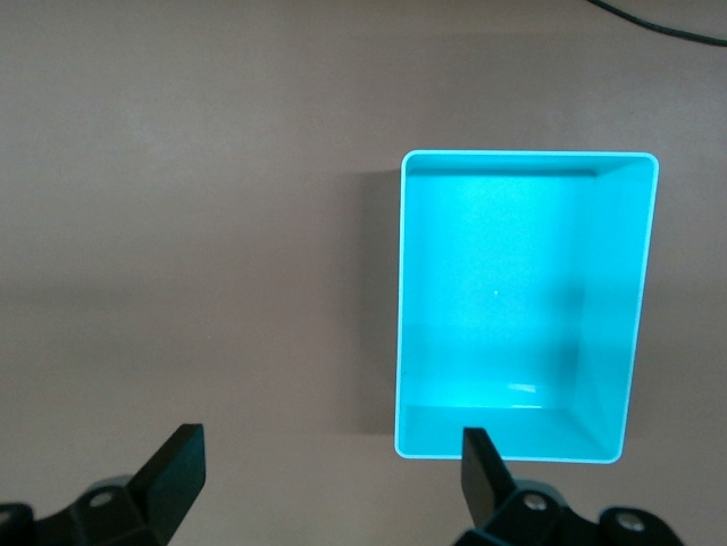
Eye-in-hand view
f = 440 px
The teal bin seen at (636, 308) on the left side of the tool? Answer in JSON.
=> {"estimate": false}
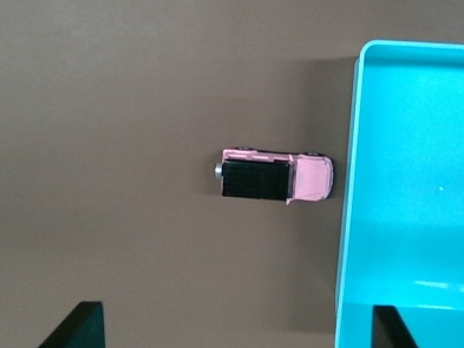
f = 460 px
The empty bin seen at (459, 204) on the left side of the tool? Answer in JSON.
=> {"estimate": false}
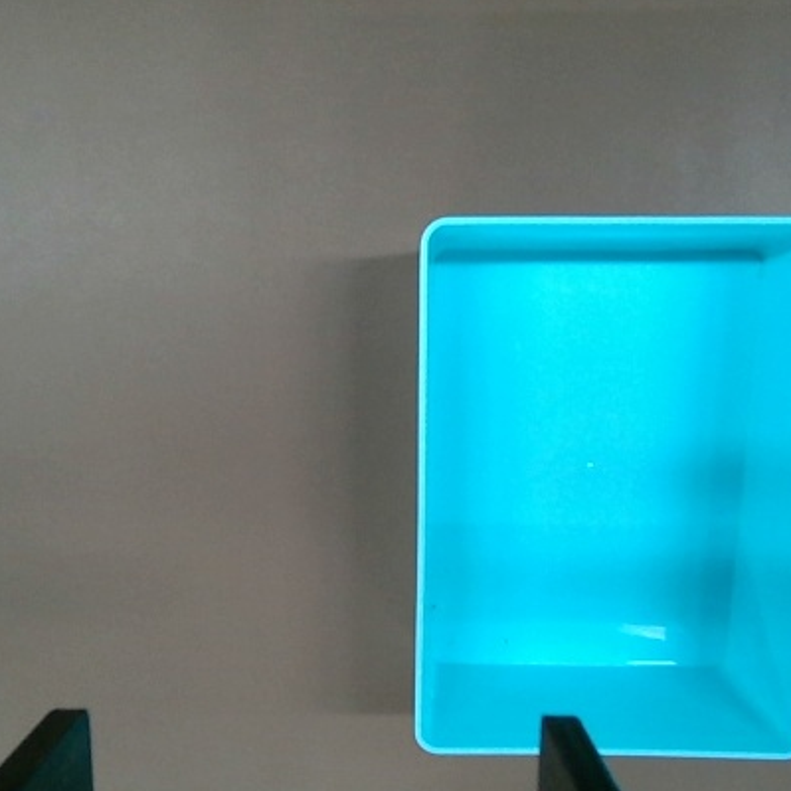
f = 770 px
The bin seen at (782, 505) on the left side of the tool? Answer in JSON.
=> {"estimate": false}
